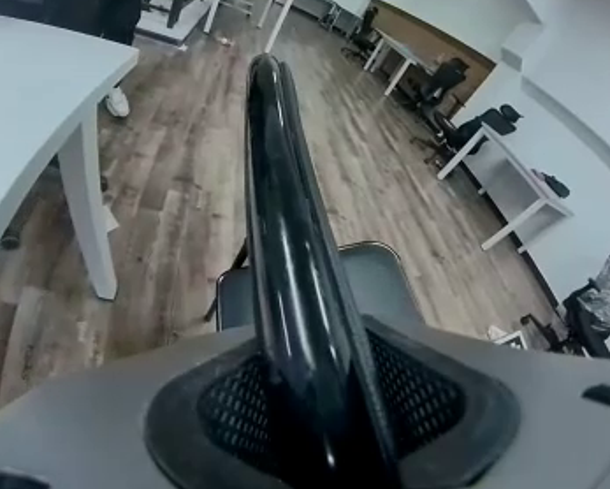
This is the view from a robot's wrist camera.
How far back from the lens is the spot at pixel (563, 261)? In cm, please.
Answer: About 197.2 centimetres
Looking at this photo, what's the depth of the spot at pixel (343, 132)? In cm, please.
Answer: About 207.3 centimetres
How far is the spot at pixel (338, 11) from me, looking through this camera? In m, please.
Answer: About 4.464 metres
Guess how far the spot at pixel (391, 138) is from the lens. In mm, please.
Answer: About 2523 millimetres
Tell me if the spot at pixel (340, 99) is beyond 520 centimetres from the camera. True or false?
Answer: False
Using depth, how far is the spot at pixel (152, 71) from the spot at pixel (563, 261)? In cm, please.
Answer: About 387.5 centimetres
